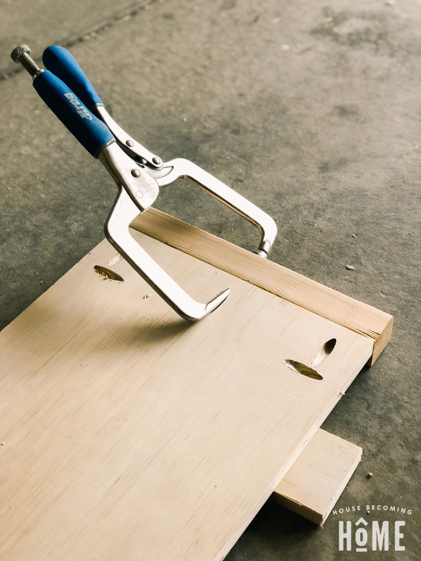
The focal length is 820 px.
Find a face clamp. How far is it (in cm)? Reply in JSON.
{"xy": [131, 173], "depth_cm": 76.3}
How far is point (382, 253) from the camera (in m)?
0.919
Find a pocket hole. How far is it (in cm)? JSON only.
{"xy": [303, 370], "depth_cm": 73.8}
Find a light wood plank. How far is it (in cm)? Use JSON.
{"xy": [268, 277], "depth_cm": 80.4}
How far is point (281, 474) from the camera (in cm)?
68.4
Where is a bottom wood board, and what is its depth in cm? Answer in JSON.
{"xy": [319, 477], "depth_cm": 69.6}
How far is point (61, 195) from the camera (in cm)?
102.0
